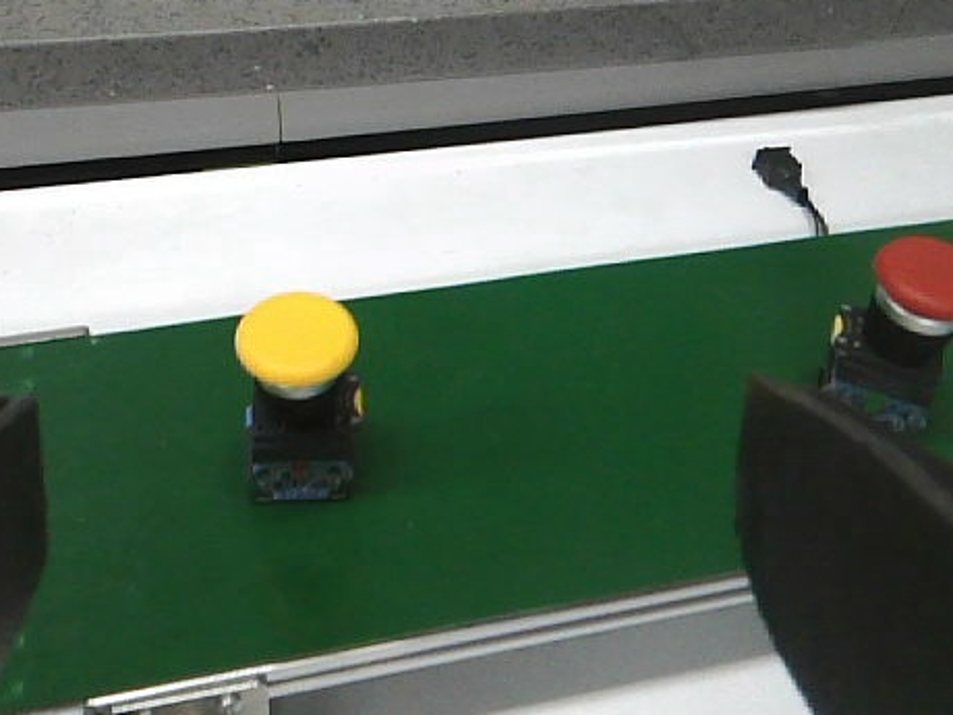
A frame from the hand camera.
<question>The green conveyor belt or the yellow button at (297, 340): which one is farther away from the camera?</question>
<answer>The green conveyor belt.</answer>
<question>Not the length, the width: how wide is the yellow button at (297, 340)?</question>
<answer>Roughly 1.5 in.</answer>
